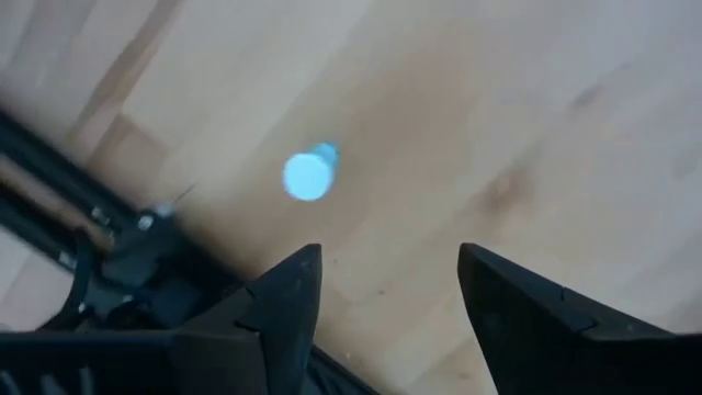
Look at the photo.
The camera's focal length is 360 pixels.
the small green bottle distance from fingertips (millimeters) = 107
